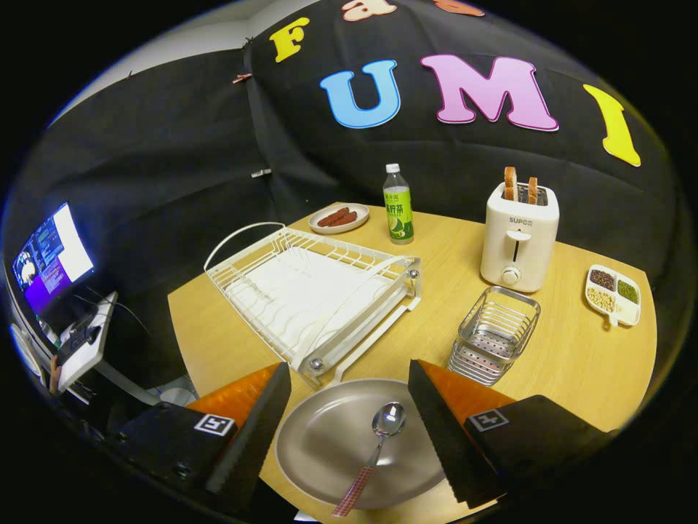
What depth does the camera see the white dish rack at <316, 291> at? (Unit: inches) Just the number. 17.4
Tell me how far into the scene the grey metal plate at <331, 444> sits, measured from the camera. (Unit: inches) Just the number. 7.0
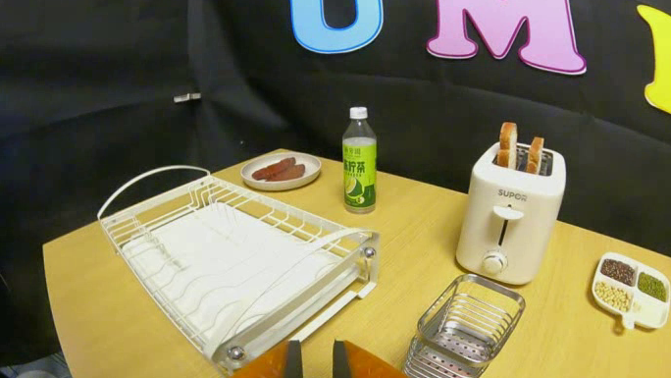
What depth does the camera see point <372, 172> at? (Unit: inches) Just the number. 21.9
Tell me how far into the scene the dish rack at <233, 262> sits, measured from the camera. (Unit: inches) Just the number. 17.3
